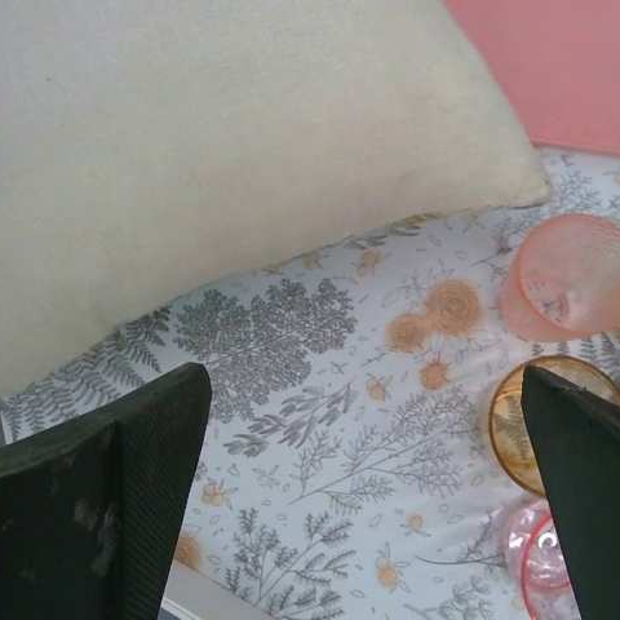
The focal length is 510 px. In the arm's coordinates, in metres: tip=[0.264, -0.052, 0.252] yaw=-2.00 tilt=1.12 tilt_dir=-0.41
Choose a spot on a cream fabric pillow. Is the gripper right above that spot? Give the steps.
Cream fabric pillow: pixel (155, 149)
Spot straight below the gripper: (378, 413)
Offset right in the picture: about -0.123 m
Offset up in the picture: about 0.141 m
Picture right, in the arm's axes = (cos(yaw), sin(yaw)) = (cos(-2.00), sin(-2.00)) = (-0.416, -0.909)
Picture up, in the arm's axes = (-sin(yaw), cos(yaw)) = (0.909, -0.416)
Move = offset right * picture right + offset up * picture up = -0.123 * (-0.416, -0.909) + 0.141 * (0.909, -0.416) = (0.179, 0.053) m
Goal = tip + move = (0.264, -0.052) + (0.179, 0.053) = (0.443, 0.001) m
Distance to move = sqrt(0.179^2 + 0.053^2) = 0.187 m
Lined up (within 0.02 m)? 0.187 >= 0.02, so no
